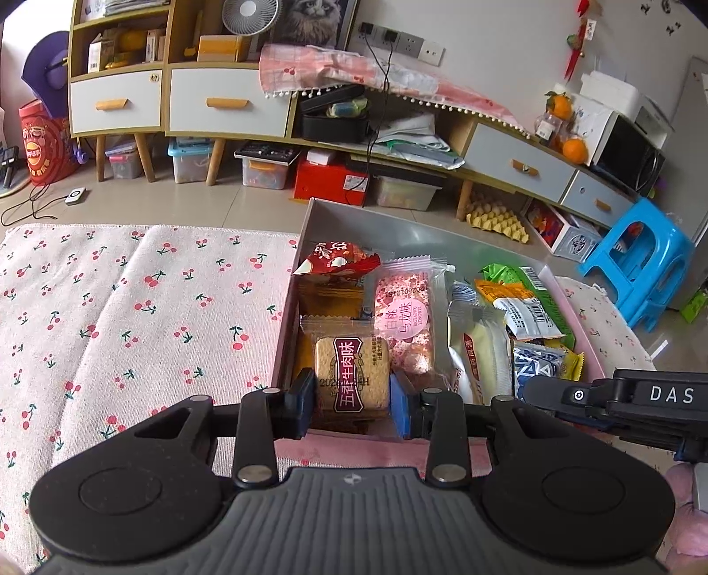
### Would you say point (518, 437) lies more than 10 cm from where the camera is?
No.

### Is point (212, 243) less than 19 cm out from the lens?
No.

### Let me check the distance from point (250, 158) to point (212, 243). Roughly is fine.
74 cm.

### does point (545, 363) sit further than 40 cm away from the lens
No.

### At what distance from the camera does point (250, 158) appear? Roughly is fine.
88 cm.

### Hey, which is nearer the camera, point (209, 282) or point (594, 219)?
Point (209, 282).

